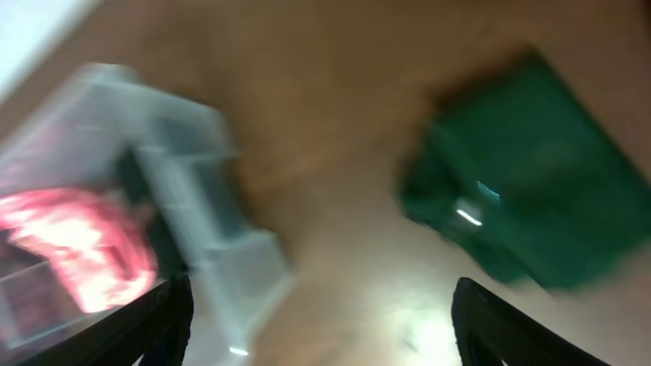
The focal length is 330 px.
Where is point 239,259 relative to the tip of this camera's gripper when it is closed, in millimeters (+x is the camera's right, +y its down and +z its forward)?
(-75, 36, 203)

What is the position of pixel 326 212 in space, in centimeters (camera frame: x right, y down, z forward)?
(0.4, 3.4, 35.8)

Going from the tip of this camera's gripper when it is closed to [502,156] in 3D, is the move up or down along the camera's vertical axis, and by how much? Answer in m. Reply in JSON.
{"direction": "up", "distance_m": 0.055}

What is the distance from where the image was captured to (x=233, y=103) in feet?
1.25

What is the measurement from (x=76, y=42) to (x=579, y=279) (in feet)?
2.11

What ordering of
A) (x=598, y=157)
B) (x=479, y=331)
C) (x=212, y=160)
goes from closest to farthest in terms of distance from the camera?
(x=479, y=331) → (x=598, y=157) → (x=212, y=160)

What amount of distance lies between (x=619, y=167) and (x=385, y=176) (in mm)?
188

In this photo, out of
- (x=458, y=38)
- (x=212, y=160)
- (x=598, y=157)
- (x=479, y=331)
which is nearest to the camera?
(x=479, y=331)

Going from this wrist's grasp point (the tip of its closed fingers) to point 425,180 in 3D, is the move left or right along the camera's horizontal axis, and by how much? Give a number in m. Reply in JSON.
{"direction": "right", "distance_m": 0.093}

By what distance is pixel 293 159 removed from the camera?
1.194ft

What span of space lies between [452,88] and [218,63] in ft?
0.85

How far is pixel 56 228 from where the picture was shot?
1.284 feet

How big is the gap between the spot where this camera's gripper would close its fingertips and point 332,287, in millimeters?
283

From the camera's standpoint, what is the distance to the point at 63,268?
0.43m

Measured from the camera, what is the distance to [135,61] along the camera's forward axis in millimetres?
422

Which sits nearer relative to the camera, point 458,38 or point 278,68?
point 458,38

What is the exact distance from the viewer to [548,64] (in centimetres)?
27.6

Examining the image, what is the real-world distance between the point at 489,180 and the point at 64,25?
0.57m

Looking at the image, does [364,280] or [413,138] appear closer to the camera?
[413,138]

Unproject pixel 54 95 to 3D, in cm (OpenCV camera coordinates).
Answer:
(-39.2, -12.6, 47.7)

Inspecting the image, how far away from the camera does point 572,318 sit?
0.958 ft

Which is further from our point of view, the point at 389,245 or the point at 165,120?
the point at 389,245

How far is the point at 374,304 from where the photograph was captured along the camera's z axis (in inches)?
13.83

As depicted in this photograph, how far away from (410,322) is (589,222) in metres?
0.18

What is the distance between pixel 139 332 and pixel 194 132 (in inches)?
10.78

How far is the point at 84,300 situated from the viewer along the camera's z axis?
44.5cm

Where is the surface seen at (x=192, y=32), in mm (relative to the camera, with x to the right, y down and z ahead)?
(-154, -177, 389)
